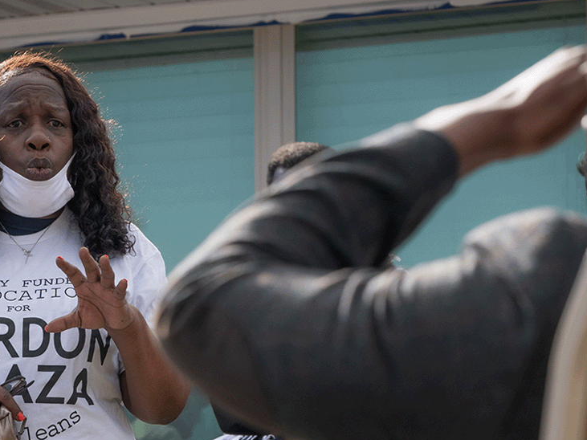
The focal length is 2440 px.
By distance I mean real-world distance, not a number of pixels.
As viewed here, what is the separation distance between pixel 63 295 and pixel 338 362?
10.8 ft

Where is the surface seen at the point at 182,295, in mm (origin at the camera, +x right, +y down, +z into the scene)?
(-85, 58, 1874)

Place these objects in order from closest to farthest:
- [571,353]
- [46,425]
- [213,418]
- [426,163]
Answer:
[571,353] → [426,163] → [46,425] → [213,418]

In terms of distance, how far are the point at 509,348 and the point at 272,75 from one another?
7425mm

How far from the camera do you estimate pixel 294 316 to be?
1768mm

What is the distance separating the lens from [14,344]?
16.1ft

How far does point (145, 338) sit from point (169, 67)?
4.61 meters

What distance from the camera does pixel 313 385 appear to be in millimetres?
1769

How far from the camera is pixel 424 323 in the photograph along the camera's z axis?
1.71m

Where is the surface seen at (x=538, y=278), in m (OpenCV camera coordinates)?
(0.17, 0.04, 1.72)

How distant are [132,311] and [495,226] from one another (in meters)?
3.02

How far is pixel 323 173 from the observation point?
6.43 feet

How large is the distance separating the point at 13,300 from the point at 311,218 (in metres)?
3.12

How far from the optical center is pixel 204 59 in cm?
931

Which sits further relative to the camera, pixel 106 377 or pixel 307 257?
pixel 106 377

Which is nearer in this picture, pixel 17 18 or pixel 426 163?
pixel 426 163

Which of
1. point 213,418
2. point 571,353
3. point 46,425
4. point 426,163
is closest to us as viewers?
point 571,353

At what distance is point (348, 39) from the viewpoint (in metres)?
9.02

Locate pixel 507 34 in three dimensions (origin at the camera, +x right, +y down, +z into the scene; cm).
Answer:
(76, -66, 864)

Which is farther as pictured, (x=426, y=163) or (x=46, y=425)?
(x=46, y=425)

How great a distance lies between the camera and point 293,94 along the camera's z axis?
9.09 metres

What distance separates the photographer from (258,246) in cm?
189

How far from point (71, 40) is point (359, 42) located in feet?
3.97
